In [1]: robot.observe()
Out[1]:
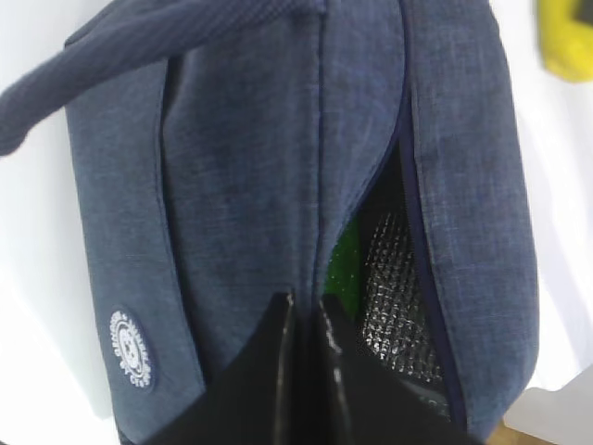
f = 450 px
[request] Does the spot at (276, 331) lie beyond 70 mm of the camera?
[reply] Yes.
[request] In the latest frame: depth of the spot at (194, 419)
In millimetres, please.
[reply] 71
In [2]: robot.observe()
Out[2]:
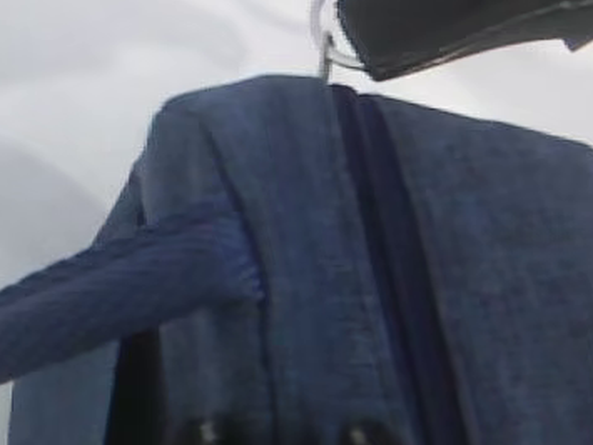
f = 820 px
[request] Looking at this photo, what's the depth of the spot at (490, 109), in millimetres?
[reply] 452
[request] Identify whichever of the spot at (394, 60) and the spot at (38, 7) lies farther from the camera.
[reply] spot at (38, 7)
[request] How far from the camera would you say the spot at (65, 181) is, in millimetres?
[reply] 351
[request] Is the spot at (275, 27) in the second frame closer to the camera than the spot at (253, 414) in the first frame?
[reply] No.
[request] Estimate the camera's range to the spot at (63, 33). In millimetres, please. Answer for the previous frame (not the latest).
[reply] 232
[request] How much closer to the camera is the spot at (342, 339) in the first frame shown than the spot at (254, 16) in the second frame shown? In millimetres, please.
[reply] 333
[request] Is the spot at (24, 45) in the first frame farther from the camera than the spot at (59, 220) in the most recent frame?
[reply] No.
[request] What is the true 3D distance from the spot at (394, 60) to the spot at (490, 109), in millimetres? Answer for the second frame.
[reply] 242
